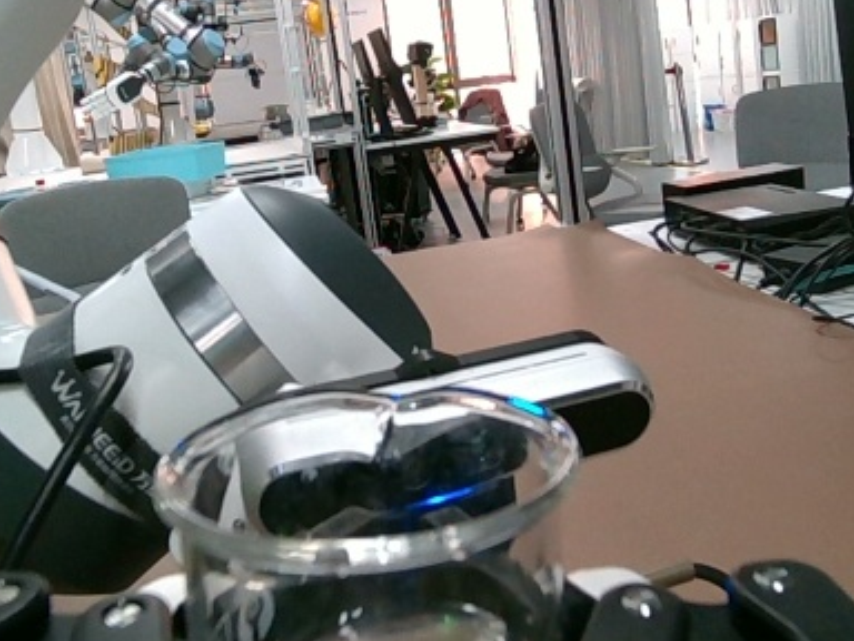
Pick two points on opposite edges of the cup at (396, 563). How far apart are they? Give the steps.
True span: about 4.7 cm
Opposite edges: (185, 563), (559, 563)
Apparent span = 559 - 185 = 374 px
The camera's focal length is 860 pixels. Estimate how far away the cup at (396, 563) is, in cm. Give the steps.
Distance = focal length * true span / apparent span = 860 * 4.7 / 374 = 10.8 cm
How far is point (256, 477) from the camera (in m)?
0.13
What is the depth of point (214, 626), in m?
0.10
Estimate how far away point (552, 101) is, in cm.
142.4
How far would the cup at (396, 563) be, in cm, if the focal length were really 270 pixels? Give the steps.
Distance = focal length * true span / apparent span = 270 * 4.7 / 374 = 3.4 cm
